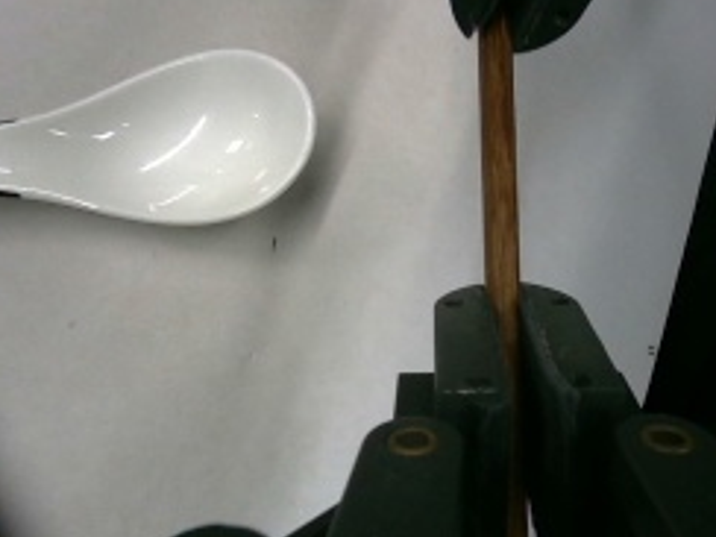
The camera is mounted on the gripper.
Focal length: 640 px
Comparing how far the spot at pixel column 559, row 415 and the spot at pixel column 10, row 242 are from the camera, the nearer is the spot at pixel column 559, row 415.
The white ceramic spoon at column 177, row 142 is at a depth of 0.16 metres.
In this photo, of the spot at pixel column 107, row 101 and the spot at pixel column 614, row 432, the more distant one is the spot at pixel column 107, row 101.
Subtracting the depth of the spot at pixel column 45, row 335 from that of the spot at pixel column 274, row 13 gives 0.03 metres.
Looking through the camera, the spot at pixel column 330, row 110 is about 0.18 metres away.
The Euclidean distance from the spot at pixel column 10, row 242 to the white ceramic spoon at column 177, row 142 measures 0.05 metres.
